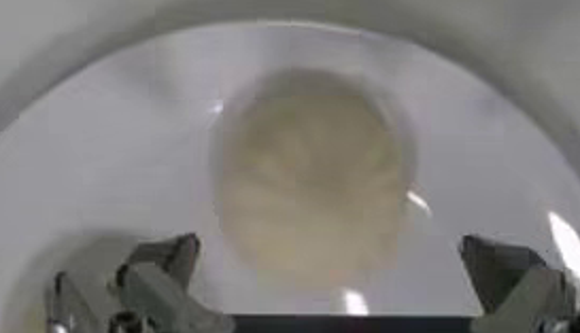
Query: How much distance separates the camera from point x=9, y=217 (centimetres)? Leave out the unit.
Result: 29
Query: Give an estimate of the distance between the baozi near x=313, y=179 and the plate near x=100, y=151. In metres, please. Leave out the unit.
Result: 0.09
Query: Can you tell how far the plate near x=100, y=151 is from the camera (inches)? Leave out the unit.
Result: 12
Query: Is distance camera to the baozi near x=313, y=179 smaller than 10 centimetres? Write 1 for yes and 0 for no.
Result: 0
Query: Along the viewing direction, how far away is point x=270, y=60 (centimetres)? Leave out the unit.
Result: 30
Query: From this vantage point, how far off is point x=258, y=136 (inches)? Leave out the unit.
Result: 12
